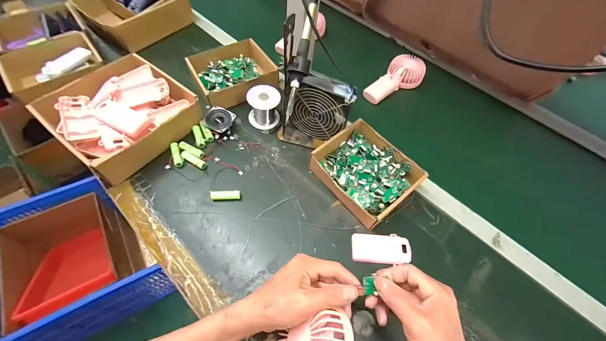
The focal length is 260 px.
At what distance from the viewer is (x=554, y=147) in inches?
24.54

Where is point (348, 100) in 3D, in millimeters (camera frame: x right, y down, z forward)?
(75, -115, 428)

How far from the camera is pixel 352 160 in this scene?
19.07 inches

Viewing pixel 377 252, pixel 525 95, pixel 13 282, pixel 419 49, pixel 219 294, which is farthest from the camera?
pixel 13 282

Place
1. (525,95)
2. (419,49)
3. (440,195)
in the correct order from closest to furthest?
(440,195)
(525,95)
(419,49)

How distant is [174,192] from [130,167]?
88mm

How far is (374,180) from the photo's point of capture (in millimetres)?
466

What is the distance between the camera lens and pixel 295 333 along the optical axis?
0.286 m

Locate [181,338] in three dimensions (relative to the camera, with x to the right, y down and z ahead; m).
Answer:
(-0.126, 0.175, 0.268)

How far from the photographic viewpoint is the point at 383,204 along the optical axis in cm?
44.7

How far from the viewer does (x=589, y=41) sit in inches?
19.70

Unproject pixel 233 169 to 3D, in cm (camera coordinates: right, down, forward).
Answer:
(-13.0, -0.1, 48.4)

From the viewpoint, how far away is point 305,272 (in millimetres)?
294

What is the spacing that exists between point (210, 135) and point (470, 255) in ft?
1.684

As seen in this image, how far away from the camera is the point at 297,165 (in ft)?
1.640

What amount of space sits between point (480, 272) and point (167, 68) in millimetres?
811

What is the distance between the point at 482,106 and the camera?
67.2 centimetres

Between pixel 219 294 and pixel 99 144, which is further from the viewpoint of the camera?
pixel 99 144

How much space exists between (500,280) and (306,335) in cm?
33.4

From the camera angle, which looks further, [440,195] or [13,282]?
[13,282]

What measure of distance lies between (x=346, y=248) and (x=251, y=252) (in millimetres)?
155

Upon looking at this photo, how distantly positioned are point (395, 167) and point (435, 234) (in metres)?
0.134

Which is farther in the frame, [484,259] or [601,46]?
[601,46]
